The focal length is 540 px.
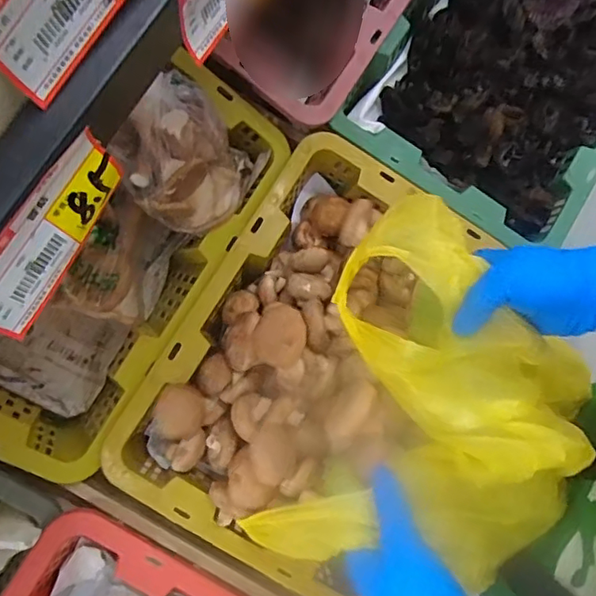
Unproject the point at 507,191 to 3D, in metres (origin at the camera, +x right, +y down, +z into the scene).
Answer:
(0.222, -0.113, 0.575)

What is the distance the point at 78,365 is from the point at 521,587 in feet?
1.551

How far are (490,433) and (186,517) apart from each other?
267 mm

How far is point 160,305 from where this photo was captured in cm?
54.9

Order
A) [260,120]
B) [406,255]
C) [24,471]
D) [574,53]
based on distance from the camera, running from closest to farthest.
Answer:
[406,255] < [24,471] < [260,120] < [574,53]

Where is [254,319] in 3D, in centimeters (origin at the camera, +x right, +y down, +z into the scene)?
(-3.8, 1.9, 48.1)

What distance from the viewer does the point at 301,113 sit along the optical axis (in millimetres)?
533

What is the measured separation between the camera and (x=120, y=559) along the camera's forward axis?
469 millimetres

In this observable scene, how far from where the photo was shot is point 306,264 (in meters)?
0.513

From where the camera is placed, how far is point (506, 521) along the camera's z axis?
0.434 meters

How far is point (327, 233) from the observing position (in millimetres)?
562

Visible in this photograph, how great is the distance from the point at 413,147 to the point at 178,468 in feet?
1.254

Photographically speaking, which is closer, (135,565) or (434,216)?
(434,216)

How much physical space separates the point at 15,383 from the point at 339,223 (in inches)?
13.47

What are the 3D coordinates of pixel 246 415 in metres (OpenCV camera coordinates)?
(-0.043, 0.099, 0.455)

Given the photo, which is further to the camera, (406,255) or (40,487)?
(40,487)

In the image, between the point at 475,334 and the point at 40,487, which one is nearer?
the point at 475,334

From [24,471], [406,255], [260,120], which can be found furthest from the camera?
[260,120]

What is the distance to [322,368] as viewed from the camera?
458 millimetres

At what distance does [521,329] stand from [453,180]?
0.752 ft

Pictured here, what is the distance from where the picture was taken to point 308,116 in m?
0.535

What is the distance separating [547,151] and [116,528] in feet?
1.860

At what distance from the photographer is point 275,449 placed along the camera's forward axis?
0.426m
